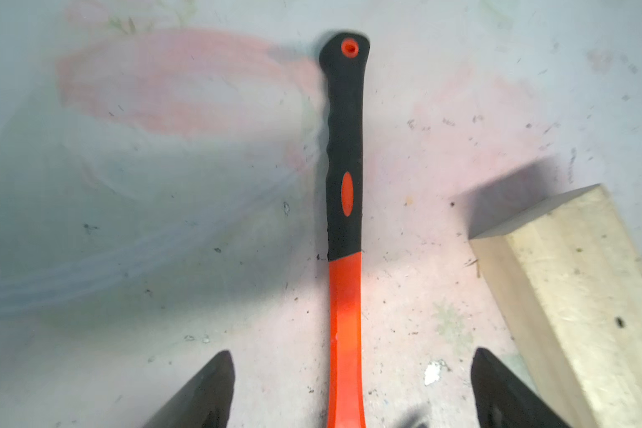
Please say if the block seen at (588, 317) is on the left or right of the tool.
right
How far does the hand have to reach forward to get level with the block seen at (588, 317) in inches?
2.0
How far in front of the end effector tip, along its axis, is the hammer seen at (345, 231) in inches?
3.2
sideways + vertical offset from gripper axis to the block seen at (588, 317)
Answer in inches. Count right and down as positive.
5.3, 1.7
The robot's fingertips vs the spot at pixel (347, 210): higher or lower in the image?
lower
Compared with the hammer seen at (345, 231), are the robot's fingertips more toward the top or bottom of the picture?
bottom
